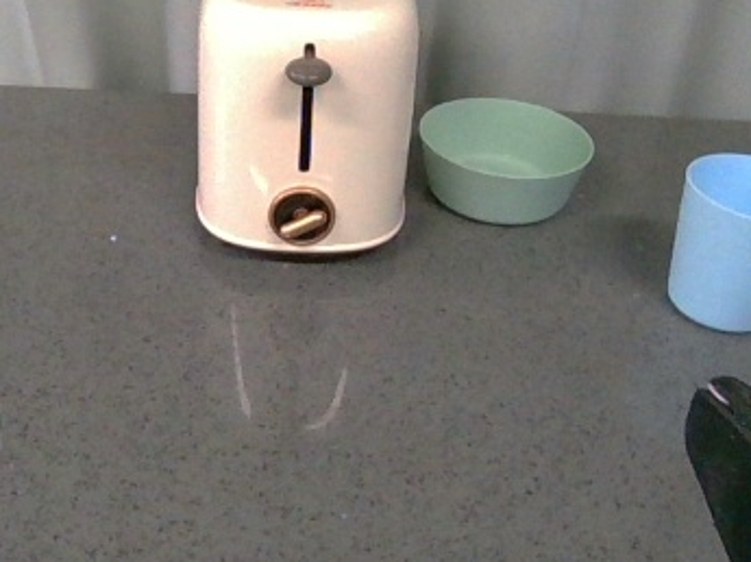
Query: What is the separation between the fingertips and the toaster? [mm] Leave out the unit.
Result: 372
